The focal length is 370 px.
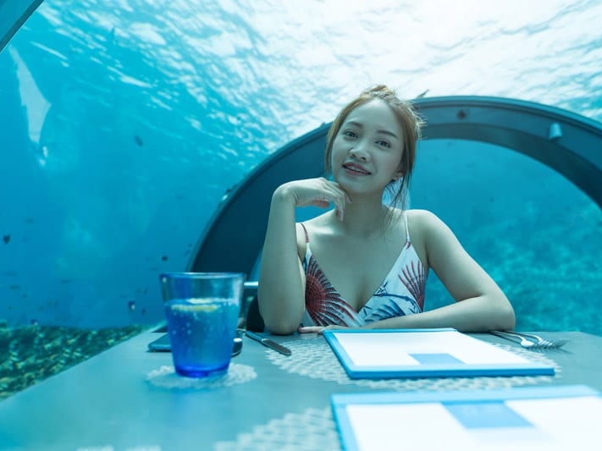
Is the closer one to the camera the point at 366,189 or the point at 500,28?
the point at 366,189

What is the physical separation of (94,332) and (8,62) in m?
10.4

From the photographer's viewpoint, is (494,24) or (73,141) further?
(73,141)

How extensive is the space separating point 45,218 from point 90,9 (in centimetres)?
833

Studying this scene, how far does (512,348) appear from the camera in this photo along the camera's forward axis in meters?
0.76

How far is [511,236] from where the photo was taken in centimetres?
2632

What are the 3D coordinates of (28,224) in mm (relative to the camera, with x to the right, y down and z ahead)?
(-10894, -34, 15011)

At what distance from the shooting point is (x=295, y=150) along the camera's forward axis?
3.04 meters

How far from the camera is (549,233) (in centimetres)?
2429

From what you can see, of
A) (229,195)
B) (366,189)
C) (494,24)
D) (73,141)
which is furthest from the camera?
(73,141)

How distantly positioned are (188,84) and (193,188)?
843cm

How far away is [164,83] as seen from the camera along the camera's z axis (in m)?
18.7

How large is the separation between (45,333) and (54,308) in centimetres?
263

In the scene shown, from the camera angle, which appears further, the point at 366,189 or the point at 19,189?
the point at 19,189

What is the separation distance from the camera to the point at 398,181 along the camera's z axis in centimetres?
159

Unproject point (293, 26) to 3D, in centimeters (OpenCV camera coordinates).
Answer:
(-26, -706, 1321)

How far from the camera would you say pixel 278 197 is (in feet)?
3.91

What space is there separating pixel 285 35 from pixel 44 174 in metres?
11.2

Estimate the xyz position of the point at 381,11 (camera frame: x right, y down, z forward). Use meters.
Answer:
(2.47, -6.55, 11.36)

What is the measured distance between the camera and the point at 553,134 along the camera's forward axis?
9.37 ft

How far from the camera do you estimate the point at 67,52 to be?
15.9 metres

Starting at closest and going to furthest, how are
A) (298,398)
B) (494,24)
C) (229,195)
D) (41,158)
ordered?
(298,398) < (229,195) < (494,24) < (41,158)

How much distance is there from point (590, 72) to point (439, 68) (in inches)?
200
